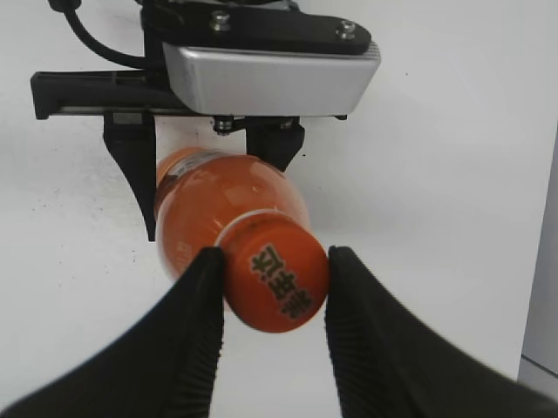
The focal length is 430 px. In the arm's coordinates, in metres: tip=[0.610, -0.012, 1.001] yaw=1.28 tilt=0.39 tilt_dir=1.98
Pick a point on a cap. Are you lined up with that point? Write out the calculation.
Cap: at (277, 280)
Going straight down, the gripper lands at: (276, 282)
Offset right in the image ≈ -0.004 m
Offset up in the image ≈ 0.006 m
Image right, in the arm's axes = (cos(yaw), sin(yaw)) = (cos(1.28), sin(1.28)) = (0.287, 0.958)
Image up, in the arm's axes = (-sin(yaw), cos(yaw)) = (-0.958, 0.287)
Move = offset right · image right + offset up · image up = -0.004 · (0.287, 0.958) + 0.006 · (-0.958, 0.287) = (-0.007, -0.002) m
Goal = tip + move = (0.610, -0.012) + (-0.007, -0.002) = (0.603, -0.014) m
Distance to move = √((-0.007)² + (-0.002)²) = 0.007 m
Lined up (within 0.02 m)? 0.007 < 0.02, so yes
